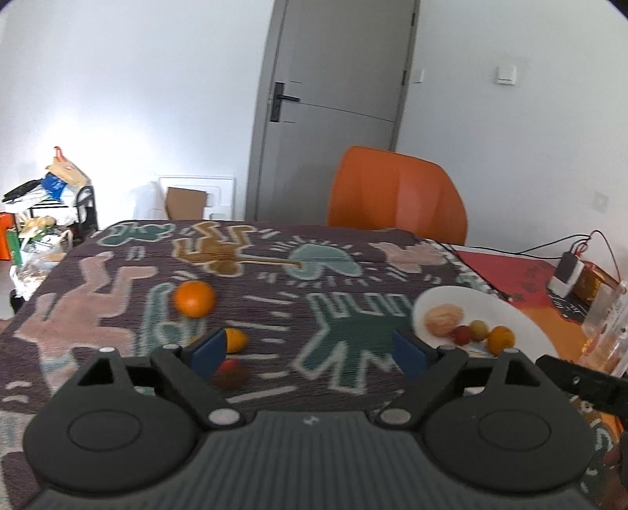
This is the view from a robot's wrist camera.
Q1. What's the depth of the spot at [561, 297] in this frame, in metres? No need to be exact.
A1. Around 0.50 m.

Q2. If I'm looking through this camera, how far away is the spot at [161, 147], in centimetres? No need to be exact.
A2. 142 cm or so.

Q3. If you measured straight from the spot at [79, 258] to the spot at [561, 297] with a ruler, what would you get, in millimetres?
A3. ~948 mm

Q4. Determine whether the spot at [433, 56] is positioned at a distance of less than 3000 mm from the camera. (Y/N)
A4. Y

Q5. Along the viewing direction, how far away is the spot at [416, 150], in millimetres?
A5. Approximately 1501 mm.

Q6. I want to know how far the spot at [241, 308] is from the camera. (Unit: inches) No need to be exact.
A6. About 12 in from the camera.

